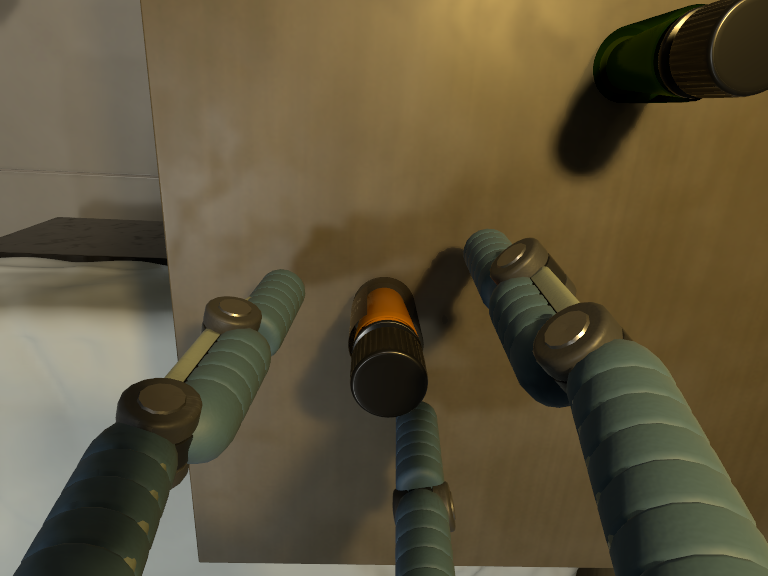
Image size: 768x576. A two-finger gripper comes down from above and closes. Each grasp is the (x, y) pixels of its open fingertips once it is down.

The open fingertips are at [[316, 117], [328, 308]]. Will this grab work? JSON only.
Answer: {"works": false, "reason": "finger_hits_object"}

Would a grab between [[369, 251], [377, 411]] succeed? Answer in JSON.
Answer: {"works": true}

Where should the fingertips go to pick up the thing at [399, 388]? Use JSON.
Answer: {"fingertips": [[321, 338], [452, 333]]}

